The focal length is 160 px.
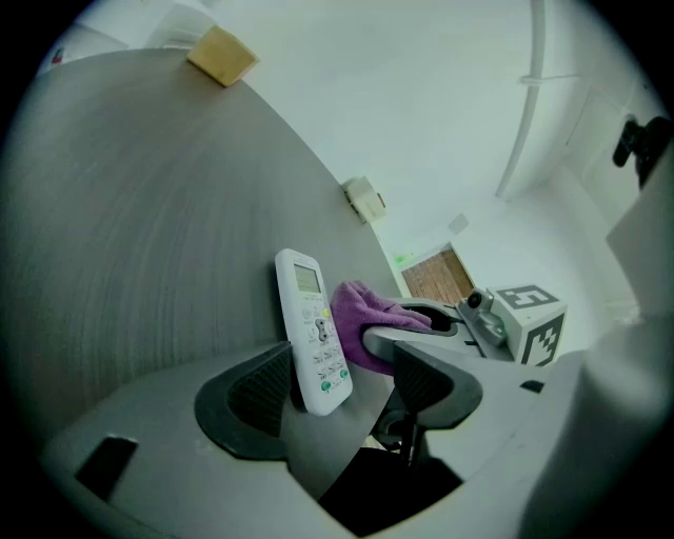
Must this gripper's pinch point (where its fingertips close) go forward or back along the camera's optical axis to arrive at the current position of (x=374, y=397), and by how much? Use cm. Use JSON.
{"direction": "forward", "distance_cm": 6.2}

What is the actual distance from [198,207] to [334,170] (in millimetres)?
708

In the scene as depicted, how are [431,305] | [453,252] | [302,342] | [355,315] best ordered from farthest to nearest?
[453,252]
[431,305]
[355,315]
[302,342]

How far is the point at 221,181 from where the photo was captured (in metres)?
0.117

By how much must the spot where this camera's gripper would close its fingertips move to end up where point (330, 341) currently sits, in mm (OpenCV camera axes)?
(-16, 5, 5)

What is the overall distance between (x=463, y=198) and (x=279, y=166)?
1.516 m

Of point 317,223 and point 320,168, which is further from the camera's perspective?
point 320,168

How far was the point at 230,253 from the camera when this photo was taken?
0.103m

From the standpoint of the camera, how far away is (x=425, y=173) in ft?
2.629

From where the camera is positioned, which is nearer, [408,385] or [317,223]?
[408,385]

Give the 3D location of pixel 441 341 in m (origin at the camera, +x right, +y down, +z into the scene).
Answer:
(0.081, 0.061, 0.107)

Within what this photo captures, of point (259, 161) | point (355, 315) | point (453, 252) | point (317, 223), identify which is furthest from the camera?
point (453, 252)

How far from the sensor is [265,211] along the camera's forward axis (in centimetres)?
16.0

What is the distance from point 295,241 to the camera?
18.5cm

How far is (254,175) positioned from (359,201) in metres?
0.593

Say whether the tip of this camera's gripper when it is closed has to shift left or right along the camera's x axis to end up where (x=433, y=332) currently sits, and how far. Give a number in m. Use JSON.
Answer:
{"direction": "right", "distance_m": 0.072}

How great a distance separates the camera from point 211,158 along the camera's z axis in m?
0.112

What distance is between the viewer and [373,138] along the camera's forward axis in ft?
1.862

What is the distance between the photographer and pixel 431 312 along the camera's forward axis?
0.521 ft

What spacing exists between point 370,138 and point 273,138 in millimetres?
483

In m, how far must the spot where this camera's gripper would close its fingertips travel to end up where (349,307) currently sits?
0.026

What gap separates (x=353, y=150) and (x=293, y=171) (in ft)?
1.546

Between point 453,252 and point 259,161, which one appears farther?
point 453,252

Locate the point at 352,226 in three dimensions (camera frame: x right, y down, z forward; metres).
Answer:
(0.040, -0.128, 0.511)

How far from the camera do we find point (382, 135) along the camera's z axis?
56.1 cm

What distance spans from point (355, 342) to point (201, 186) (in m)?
0.183

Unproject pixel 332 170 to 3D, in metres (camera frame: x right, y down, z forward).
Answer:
(-0.036, -0.441, 0.666)
